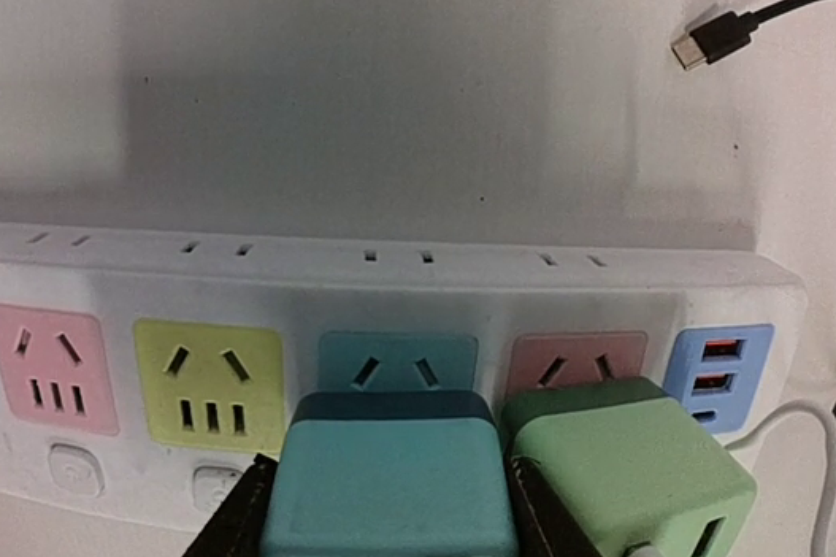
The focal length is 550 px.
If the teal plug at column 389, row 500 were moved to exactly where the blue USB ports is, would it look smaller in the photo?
Yes.
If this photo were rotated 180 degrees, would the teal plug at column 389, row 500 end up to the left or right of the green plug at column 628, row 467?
Right.
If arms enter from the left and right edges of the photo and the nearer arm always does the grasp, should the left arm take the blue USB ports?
No.
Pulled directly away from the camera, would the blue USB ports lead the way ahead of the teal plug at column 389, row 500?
Yes.
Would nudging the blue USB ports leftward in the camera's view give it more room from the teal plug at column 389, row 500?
No.
